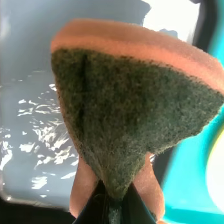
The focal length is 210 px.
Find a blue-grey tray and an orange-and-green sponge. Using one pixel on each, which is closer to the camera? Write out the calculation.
Blue-grey tray: pixel (24, 116), depth ~ 21.6 cm
Orange-and-green sponge: pixel (132, 102), depth ~ 8.3 cm
Depths: 8.3 < 21.6
Closer: orange-and-green sponge
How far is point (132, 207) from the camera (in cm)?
6.7
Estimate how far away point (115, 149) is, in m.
0.088
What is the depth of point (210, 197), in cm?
26.4
